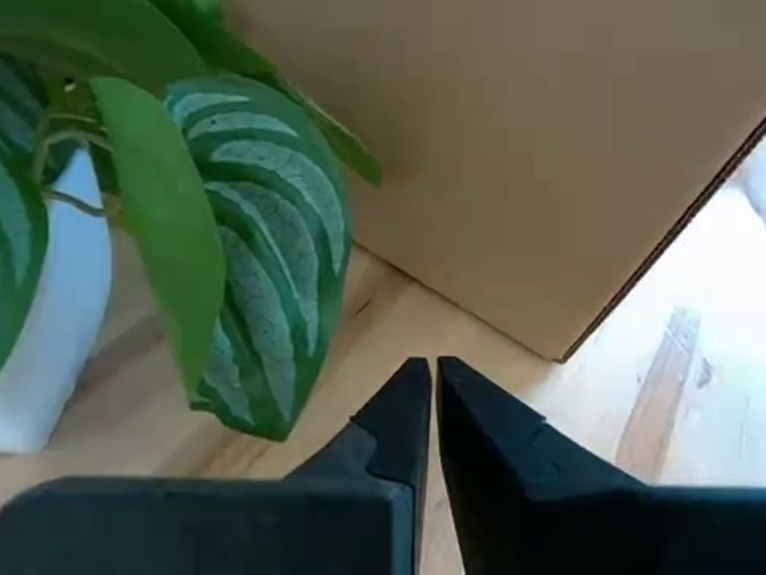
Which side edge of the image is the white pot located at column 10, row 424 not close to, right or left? Right.
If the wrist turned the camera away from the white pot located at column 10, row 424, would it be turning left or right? Right.
